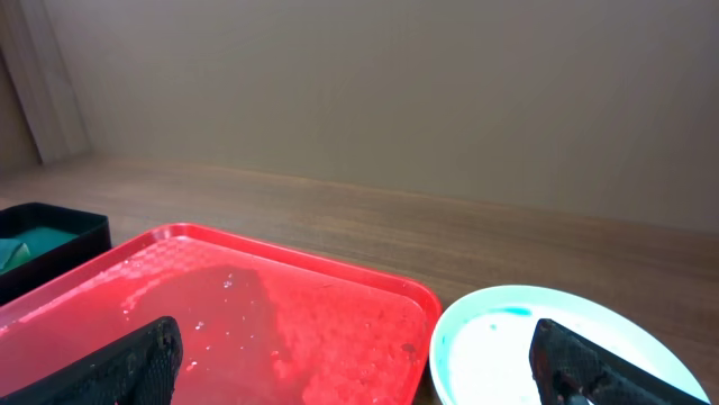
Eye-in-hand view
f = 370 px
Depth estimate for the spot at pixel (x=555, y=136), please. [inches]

around 20.8 in

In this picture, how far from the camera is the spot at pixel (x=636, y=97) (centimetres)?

around 47.4 cm

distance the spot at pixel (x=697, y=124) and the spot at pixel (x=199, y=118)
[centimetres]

around 81.9 cm

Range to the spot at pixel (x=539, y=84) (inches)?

around 20.0 in

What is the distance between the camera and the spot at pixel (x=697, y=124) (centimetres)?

around 46.3 cm

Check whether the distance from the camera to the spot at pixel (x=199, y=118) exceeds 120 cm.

no

